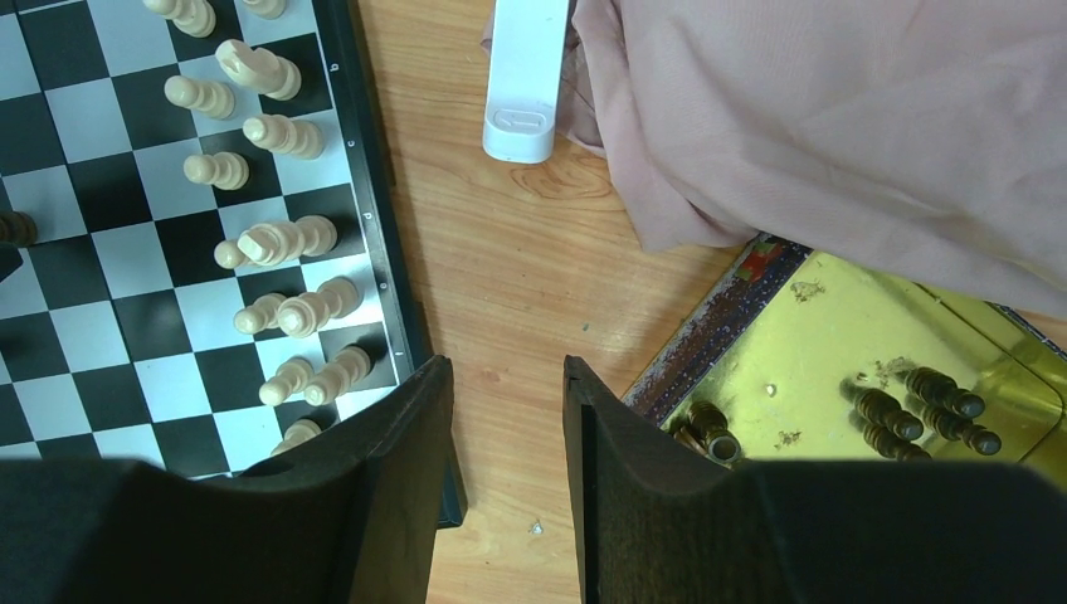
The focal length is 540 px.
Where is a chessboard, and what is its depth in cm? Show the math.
Location: (135, 374)
Edge pixels: (38, 239), (396, 239)
Span in the image = 396 - 38 = 358 px
Actual span: about 17.0 cm
Distance from the camera = focal length * actual span / span in the image = 540 * 17.0 / 358 = 25.6 cm
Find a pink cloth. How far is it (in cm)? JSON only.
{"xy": [842, 125], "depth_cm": 14.1}
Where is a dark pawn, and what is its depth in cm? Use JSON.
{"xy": [958, 428], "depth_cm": 24.0}
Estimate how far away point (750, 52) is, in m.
0.157
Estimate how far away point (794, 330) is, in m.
0.252
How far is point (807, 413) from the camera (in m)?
0.261
